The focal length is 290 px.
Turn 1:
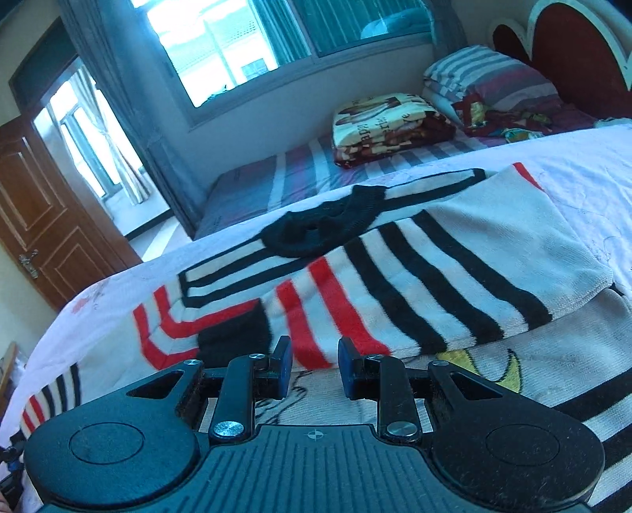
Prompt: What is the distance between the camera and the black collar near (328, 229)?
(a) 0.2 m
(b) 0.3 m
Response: b

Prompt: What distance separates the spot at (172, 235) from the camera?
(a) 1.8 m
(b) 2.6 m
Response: b

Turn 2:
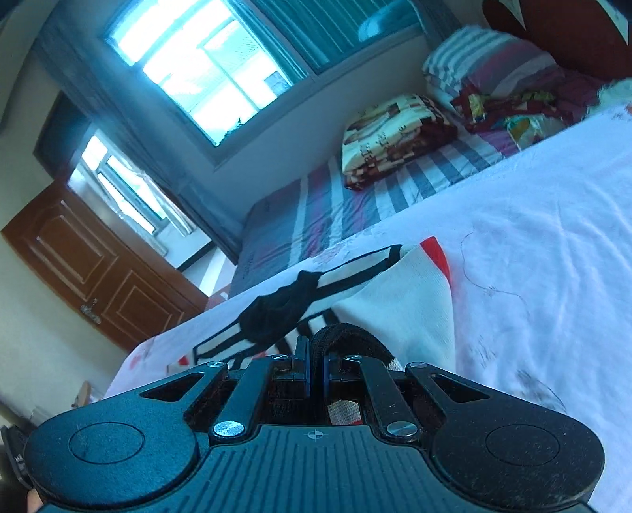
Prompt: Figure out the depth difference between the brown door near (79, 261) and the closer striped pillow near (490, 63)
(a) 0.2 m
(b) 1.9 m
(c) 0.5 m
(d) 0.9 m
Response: d

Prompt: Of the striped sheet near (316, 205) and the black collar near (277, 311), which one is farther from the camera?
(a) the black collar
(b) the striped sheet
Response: b

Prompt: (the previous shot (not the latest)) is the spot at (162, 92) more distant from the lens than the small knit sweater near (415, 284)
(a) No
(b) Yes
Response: b

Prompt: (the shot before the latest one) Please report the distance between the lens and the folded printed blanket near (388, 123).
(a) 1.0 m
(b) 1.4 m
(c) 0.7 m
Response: a

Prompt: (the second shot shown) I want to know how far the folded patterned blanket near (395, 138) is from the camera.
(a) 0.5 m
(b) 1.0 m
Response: b

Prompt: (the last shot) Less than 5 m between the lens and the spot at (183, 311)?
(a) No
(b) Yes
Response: b

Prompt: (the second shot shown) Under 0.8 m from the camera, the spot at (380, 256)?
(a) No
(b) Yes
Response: b

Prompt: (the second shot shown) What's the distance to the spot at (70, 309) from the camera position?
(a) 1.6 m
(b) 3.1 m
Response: a

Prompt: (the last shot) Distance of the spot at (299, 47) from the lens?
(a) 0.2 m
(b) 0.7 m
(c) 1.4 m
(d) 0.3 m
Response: c

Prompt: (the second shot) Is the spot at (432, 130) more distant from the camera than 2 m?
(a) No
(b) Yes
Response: a

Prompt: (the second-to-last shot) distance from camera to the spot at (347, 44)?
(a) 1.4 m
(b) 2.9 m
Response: a

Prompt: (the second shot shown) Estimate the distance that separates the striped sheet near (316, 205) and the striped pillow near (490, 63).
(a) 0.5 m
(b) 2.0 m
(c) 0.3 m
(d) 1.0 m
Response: d

